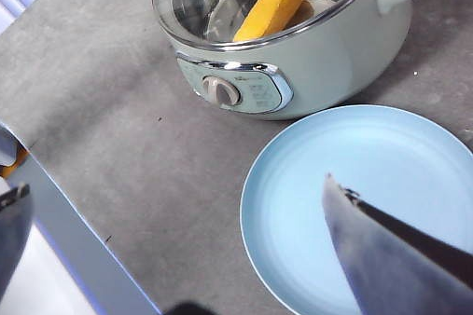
How far must I push the gripper forward so the fingertips line up with the plate at x=391, y=155?
22.9 cm.

does the gripper need to shift left to line up with the plate at x=391, y=155
Write 1 for yes and 0 for no.
0

